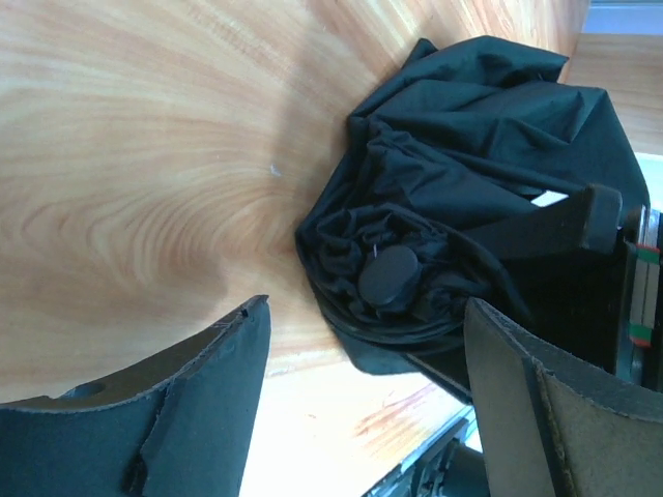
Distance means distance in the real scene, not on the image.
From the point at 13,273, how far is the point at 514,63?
0.239 metres

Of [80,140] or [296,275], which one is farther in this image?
[296,275]

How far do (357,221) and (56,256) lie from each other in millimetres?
95

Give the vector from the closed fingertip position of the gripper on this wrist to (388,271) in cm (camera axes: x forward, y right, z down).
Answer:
(0.3, 0.8, -1.1)

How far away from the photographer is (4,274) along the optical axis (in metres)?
0.101

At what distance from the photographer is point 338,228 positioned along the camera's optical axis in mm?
172

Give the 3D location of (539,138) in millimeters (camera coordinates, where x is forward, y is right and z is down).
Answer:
(206, 100, -53)

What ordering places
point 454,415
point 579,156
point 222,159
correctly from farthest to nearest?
1. point 454,415
2. point 579,156
3. point 222,159

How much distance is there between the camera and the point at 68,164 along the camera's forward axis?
10.6 centimetres

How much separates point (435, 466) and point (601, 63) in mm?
640

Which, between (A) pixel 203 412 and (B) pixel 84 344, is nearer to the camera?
(A) pixel 203 412

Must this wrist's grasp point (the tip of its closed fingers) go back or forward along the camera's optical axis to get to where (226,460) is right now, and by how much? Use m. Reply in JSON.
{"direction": "back", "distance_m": 0.044}

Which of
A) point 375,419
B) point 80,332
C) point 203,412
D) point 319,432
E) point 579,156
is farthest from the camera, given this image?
point 375,419

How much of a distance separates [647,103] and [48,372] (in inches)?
30.11

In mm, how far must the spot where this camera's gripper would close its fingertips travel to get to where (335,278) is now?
23

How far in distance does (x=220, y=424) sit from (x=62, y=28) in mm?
91

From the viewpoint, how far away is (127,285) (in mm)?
126

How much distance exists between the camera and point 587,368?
0.087 metres

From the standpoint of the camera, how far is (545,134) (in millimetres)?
210

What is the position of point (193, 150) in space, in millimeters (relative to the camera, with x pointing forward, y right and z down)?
(133, -39, -28)

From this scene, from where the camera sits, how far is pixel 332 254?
0.553ft

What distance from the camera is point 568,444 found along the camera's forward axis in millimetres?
69

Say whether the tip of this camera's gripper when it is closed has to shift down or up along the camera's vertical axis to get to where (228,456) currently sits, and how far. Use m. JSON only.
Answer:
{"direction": "down", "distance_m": 0.030}

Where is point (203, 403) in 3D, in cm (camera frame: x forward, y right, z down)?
(9.0, -2.5, 3.1)

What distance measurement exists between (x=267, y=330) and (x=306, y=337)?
64mm

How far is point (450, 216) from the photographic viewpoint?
175mm
